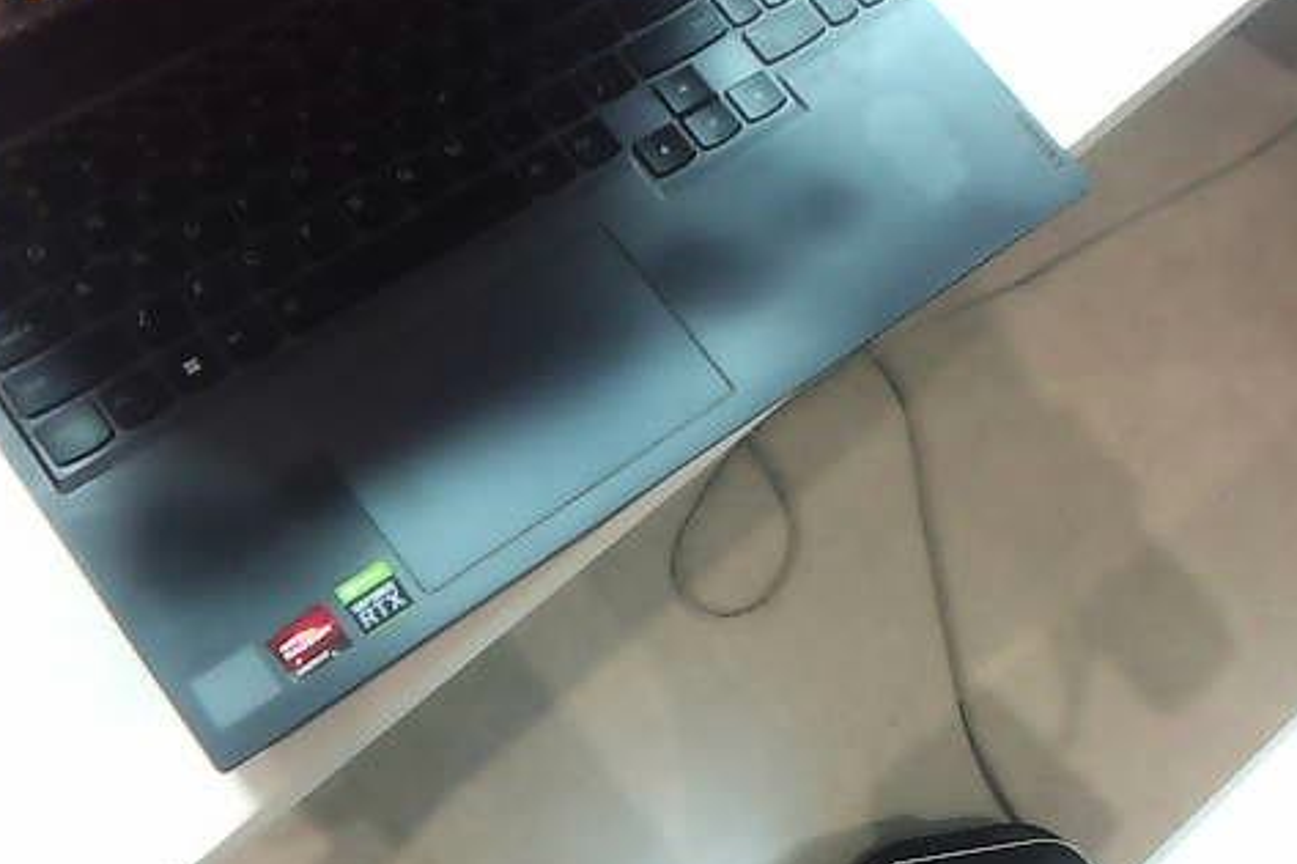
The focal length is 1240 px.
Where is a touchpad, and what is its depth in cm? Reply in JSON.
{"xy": [538, 379], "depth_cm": 40.6}
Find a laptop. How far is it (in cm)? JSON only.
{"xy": [344, 226], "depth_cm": 41.4}
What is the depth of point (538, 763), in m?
1.140
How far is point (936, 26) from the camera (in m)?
0.470
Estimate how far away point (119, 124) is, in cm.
41.5
